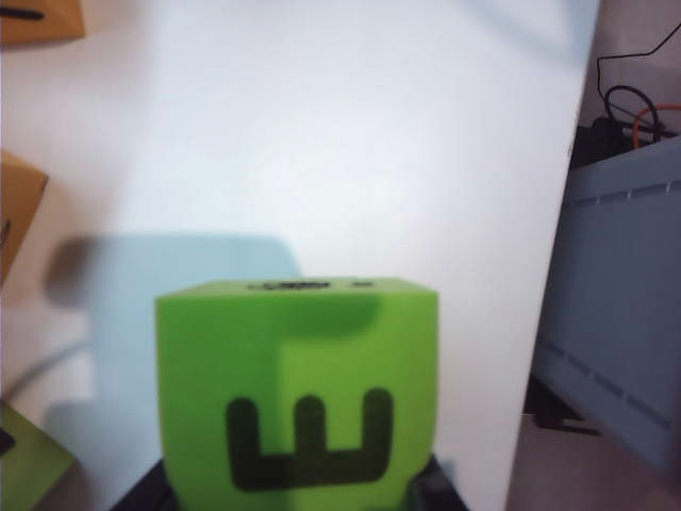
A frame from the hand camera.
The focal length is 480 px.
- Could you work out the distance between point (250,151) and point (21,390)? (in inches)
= 4.5
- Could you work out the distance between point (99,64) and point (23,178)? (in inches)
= 1.8
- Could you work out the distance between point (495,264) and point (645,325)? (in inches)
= 15.6
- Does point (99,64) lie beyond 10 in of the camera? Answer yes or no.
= no
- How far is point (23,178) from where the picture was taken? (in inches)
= 5.9
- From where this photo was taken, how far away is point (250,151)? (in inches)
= 6.8
